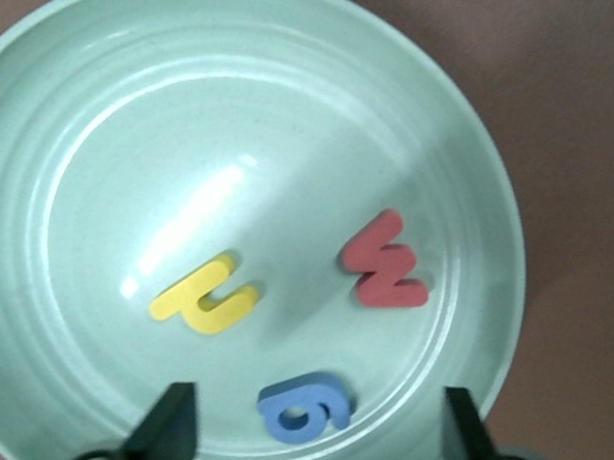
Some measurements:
Question: Measure the width of the blue foam g-like letter from the image.
Answer: approx. 2.5 centimetres

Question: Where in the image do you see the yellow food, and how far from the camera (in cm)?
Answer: not in this picture

